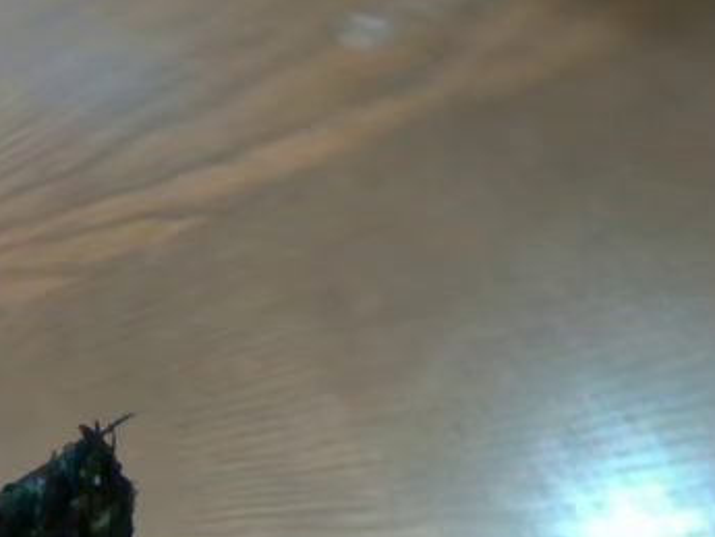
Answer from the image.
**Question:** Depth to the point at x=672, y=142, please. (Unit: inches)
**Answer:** 7.9 in

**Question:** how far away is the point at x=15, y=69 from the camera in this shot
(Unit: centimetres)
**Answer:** 39.1 cm

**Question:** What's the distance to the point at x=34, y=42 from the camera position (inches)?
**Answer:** 14.9 in

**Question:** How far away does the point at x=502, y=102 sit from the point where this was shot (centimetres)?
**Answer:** 23.2 cm

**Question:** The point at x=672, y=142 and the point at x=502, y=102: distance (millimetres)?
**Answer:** 60 mm

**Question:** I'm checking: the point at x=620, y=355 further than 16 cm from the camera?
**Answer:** yes

